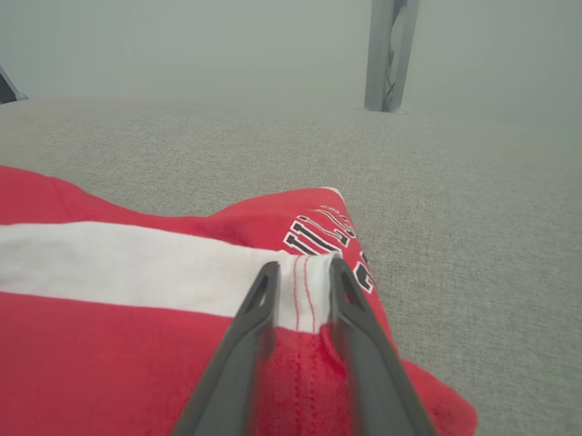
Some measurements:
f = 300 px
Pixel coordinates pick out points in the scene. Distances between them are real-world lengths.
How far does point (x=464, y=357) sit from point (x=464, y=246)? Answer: 2.6in
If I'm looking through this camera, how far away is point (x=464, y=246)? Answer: 6.5in
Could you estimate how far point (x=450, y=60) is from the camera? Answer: 20.2in
